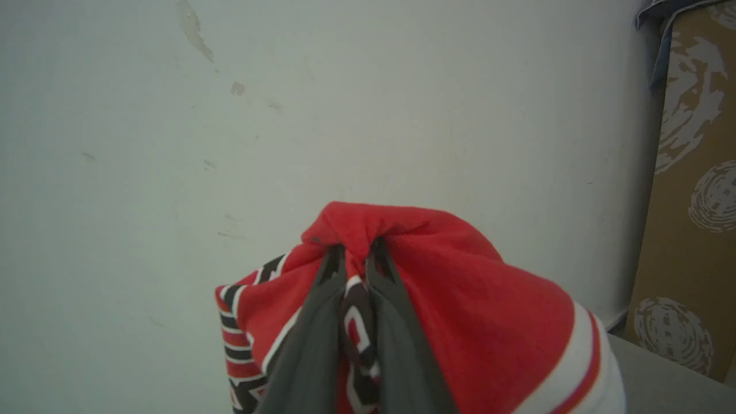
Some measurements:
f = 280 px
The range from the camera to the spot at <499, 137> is 48.4 centimetres.
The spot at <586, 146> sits 58.1 centimetres from the camera.
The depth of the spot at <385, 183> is 42.4 centimetres.
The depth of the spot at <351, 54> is 36.0 centimetres.
